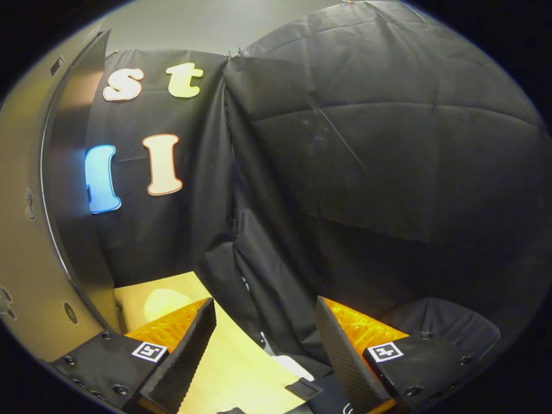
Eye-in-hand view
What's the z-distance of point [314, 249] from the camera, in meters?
Roughly 0.718 meters from the viewpoint.
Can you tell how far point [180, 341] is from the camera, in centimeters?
Roughly 7.3 centimeters.
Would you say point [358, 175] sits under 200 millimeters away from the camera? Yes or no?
no
